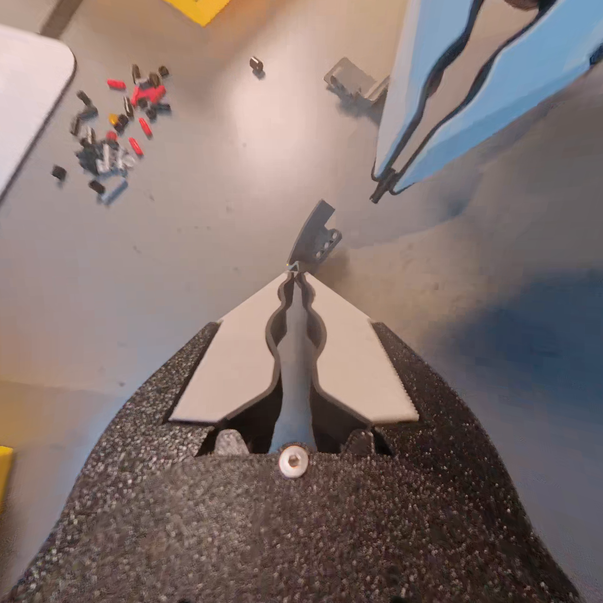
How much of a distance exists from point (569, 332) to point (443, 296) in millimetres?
69

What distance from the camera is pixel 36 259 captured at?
0.203m

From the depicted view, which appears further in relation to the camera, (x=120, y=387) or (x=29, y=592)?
(x=120, y=387)

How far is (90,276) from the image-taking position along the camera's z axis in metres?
0.194

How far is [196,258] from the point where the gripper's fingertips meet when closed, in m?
0.085

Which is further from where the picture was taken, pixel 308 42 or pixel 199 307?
pixel 308 42

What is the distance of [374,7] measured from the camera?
199mm

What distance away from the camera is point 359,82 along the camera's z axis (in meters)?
0.181

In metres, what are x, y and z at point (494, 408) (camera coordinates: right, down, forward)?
(0.109, 0.061, 0.143)

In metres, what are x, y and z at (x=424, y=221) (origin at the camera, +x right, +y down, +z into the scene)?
(0.081, -0.053, 0.167)

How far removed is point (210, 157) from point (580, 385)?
0.280 metres

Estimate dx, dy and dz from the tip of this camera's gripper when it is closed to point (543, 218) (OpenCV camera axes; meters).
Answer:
(0.150, -0.037, 0.004)

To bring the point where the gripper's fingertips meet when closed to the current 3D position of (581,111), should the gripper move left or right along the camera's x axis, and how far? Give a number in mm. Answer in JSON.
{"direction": "right", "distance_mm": 182}

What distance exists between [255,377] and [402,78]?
120 mm

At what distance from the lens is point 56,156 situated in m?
0.216

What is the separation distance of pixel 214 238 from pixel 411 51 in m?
0.147

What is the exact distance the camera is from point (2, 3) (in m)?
0.255

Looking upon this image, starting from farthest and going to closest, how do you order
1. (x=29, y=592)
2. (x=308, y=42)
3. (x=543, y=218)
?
1. (x=308, y=42)
2. (x=543, y=218)
3. (x=29, y=592)

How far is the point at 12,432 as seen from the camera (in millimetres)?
182

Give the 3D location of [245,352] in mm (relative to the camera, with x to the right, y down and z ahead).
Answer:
(-19, 17, 83)

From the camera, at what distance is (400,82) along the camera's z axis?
9.6 centimetres

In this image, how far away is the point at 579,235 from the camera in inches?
6.00

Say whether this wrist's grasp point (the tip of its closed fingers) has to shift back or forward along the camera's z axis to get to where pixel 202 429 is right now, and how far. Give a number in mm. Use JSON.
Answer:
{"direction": "back", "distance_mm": 91}

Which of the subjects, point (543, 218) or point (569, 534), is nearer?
point (569, 534)

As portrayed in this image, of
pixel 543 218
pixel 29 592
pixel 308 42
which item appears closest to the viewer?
pixel 29 592

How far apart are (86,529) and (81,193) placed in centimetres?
25.1

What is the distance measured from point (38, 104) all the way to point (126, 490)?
33.6 centimetres
